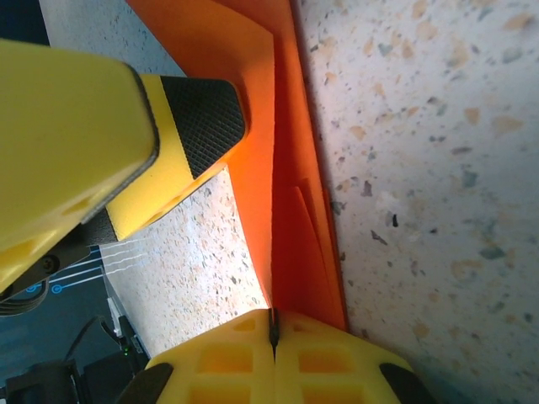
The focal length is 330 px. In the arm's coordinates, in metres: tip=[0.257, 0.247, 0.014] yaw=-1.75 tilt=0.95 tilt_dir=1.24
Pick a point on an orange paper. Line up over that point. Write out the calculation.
Orange paper: pixel (220, 38)
Going straight down, the gripper lands at: (299, 315)
Gap right in the image ~ -0.022 m
Gap up in the image ~ 0.076 m
Image right, in the arm's axes = (cos(yaw), sin(yaw)) = (cos(-1.75), sin(-1.75)) = (-0.178, -0.984)
Image up, in the arm's axes = (-sin(yaw), cos(yaw)) = (0.984, -0.178)
Move = gap right * image right + gap up * image up = -0.022 * (-0.178, -0.984) + 0.076 * (0.984, -0.178) = (0.079, 0.008) m
Goal = tip + move = (0.257, 0.247) + (0.079, 0.008) = (0.336, 0.255) m
Distance to move = sqrt(0.079**2 + 0.008**2) = 0.079 m
Already lined up (within 0.02 m)? 0.079 >= 0.02, so no
